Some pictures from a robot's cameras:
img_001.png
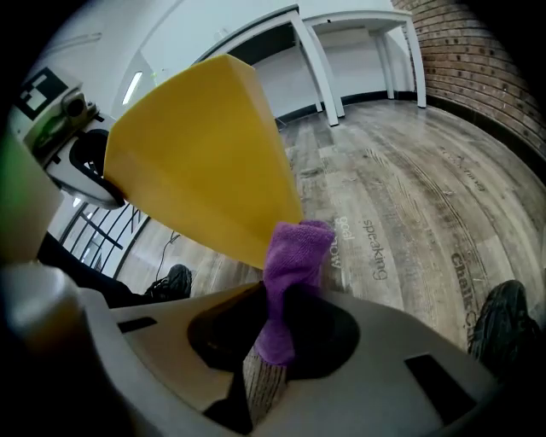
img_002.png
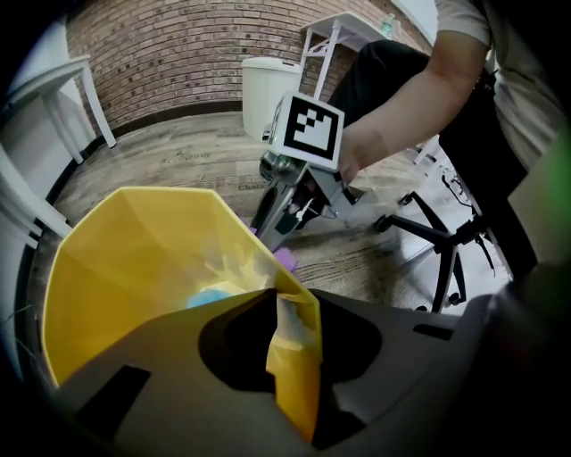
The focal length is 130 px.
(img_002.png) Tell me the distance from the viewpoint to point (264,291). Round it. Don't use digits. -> three inches
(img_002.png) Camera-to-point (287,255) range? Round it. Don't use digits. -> eight inches
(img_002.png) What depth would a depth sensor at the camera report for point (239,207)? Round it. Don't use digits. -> seventeen inches
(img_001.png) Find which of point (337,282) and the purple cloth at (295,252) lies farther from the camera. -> point (337,282)
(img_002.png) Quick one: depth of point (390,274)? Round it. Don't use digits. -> sixteen inches
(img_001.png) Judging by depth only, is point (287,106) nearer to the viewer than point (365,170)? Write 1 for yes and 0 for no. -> 0
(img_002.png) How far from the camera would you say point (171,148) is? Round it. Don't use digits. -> twenty-one inches
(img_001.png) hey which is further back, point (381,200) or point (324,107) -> point (324,107)
